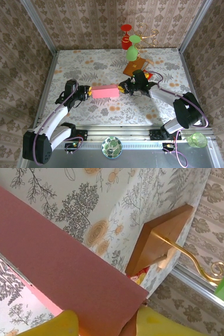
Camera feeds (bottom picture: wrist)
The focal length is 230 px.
**Question:** How far back from the lens is the paper box at <49, 262>?
a: 4.1 inches
b: 2.0 inches
**Answer:** a

**Question:** How far back from the lens is point <78, 300>?
a: 3.8 inches
b: 8.0 inches
**Answer:** a

**Question:** How far back from the lens is point <139, 287>?
a: 1.9 inches
b: 3.8 inches
**Answer:** b

**Question:** How far back from the lens is point <30, 181>?
a: 6.8 inches
b: 31.4 inches
c: 67.6 inches
d: 14.6 inches
**Answer:** a

**Question:** How far back from the lens is point <29, 317>?
a: 18.1 inches
b: 29.3 inches
c: 11.2 inches
d: 7.0 inches
**Answer:** c

**Question:** How far back from the lens is point <185, 213>?
a: 20.8 inches
b: 3.8 inches
c: 11.8 inches
d: 6.7 inches
**Answer:** a

**Question:** Point <26, 302> is how far from the camera?
a: 5.6 inches
b: 10.3 inches
**Answer:** b

